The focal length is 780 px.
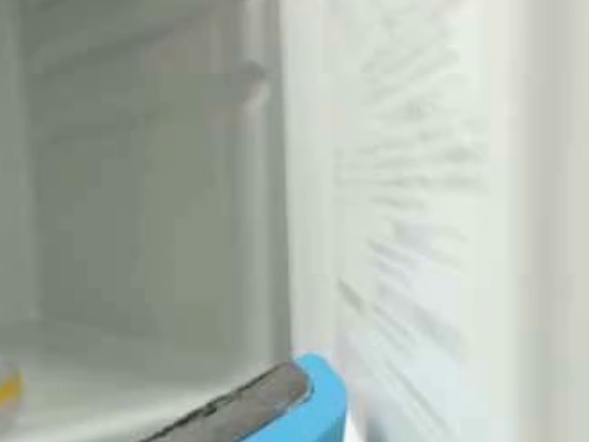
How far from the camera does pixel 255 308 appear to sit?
36.5 centimetres

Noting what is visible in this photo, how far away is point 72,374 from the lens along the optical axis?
395mm

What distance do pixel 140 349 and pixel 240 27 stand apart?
0.623ft

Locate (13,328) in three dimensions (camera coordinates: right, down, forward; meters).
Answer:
(-0.190, 0.073, 0.510)

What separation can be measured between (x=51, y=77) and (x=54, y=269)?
0.428 ft

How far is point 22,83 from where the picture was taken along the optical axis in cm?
53.8

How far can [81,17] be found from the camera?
1.569ft

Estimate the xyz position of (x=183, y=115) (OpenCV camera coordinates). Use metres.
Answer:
(-0.058, -0.055, 0.406)

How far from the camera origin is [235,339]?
0.38m

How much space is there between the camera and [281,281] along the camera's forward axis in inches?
13.95

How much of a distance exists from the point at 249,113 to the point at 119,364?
0.508 feet

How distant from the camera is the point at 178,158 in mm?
413

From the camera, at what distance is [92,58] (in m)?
0.47

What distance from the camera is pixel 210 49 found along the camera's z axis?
1.257ft

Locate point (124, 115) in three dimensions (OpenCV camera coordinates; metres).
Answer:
(-0.099, -0.062, 0.451)
